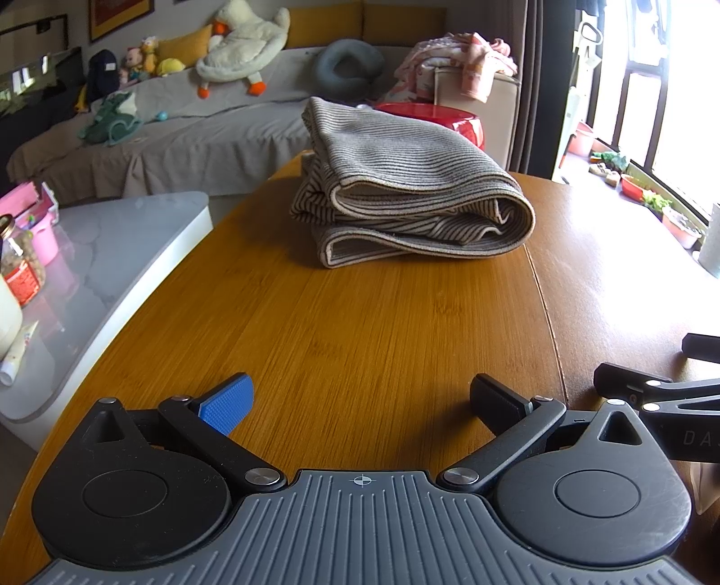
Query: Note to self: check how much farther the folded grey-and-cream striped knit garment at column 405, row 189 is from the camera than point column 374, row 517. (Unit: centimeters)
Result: Approx. 15.5 cm.
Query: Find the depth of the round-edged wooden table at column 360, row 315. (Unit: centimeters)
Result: Approx. 19.4 cm.
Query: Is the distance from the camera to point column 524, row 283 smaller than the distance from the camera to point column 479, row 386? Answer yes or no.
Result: No.
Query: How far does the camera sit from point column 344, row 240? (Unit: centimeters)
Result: Approx. 22.7 cm.
